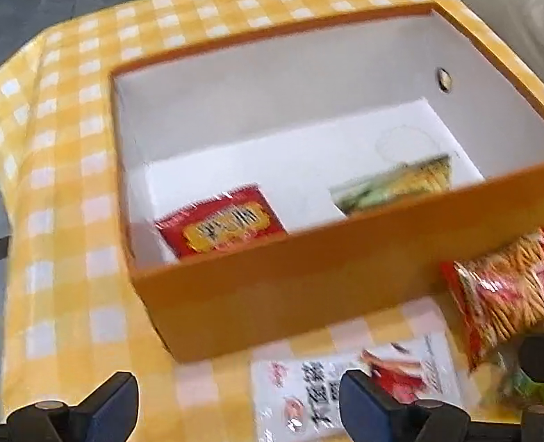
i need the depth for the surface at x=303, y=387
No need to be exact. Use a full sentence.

Relative to the camera, the surface at x=303, y=387 sits at a depth of 325 millimetres.

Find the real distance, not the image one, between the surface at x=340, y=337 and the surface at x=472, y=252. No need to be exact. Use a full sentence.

Between the surface at x=340, y=337 and the surface at x=472, y=252, the distance is 110 millimetres.

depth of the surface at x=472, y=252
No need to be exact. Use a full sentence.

In camera coordinates, the surface at x=472, y=252 has a depth of 336 millimetres.

